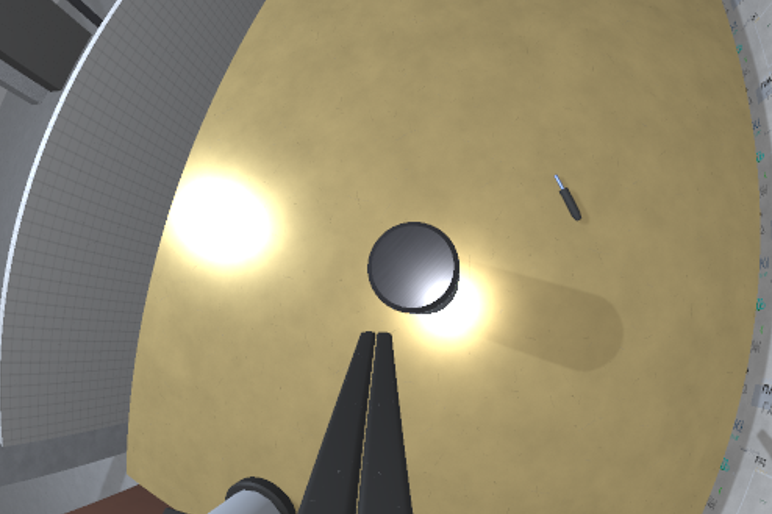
the can L/R of the gripper: Right.
the plug L/R of the gripper: Right.
pixel column 302, row 306 L/R of the gripper: Left.
